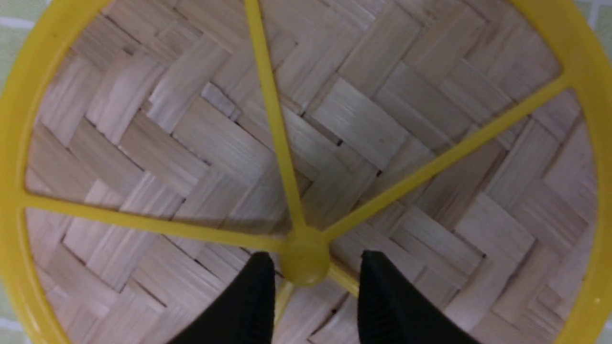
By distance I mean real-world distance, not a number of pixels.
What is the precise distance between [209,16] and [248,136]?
4.0 cm

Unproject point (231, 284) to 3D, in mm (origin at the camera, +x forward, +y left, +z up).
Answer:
(95, 17, -24)

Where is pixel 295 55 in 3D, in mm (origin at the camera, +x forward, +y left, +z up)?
(138, 4, 39)

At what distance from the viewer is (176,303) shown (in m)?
0.148

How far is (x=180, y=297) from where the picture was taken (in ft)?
0.483

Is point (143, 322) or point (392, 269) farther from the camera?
point (143, 322)

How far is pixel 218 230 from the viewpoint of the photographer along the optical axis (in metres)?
0.144

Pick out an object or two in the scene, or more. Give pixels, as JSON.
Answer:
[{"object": "hub", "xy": [304, 243]}]

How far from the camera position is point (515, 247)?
0.482 ft

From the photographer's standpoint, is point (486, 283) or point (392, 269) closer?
point (392, 269)

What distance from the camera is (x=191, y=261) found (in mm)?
145

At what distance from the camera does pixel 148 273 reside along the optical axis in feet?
0.480

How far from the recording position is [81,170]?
143 mm

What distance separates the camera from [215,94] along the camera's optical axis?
139mm

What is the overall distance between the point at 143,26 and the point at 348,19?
0.211 ft

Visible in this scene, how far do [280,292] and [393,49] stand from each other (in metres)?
0.087

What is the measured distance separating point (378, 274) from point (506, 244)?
6.9 cm
